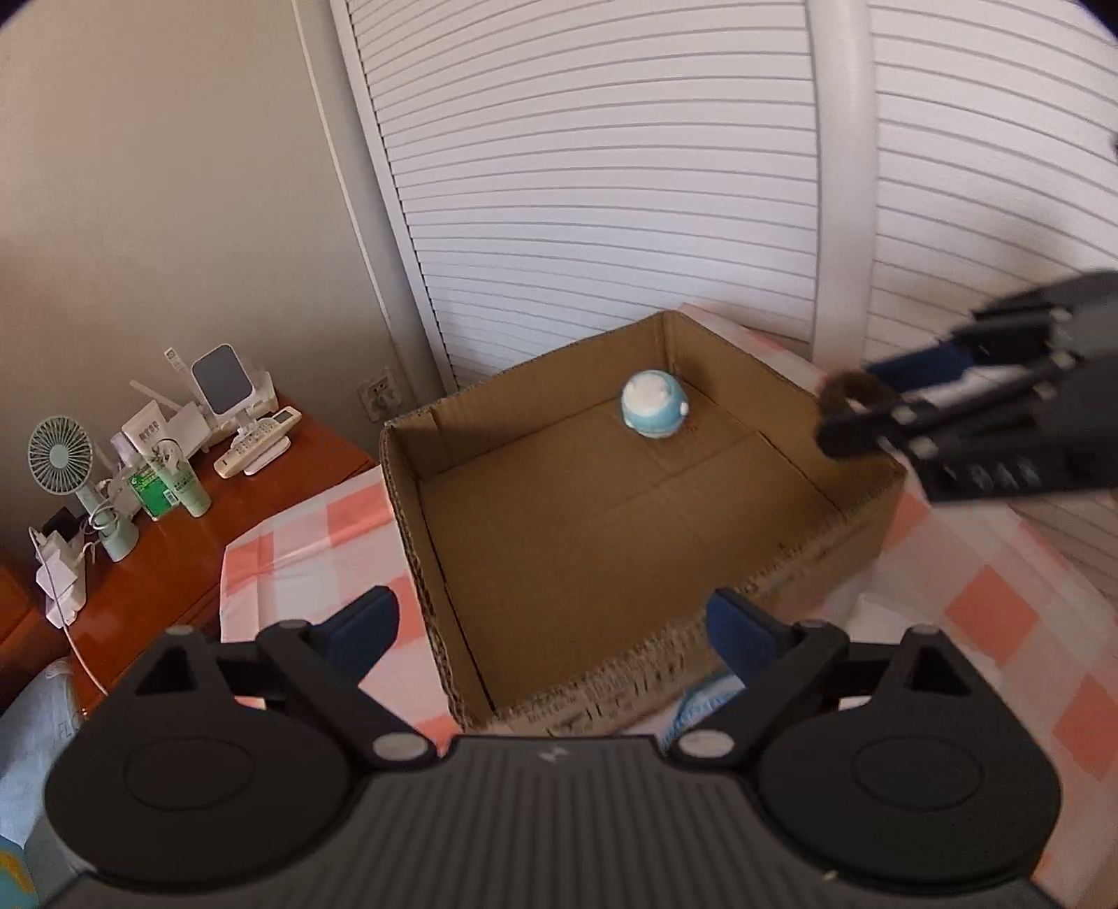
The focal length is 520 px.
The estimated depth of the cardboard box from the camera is 33.1 centimeters.
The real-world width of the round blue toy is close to 4.8 centimeters.
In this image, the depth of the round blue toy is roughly 34.7 centimeters.
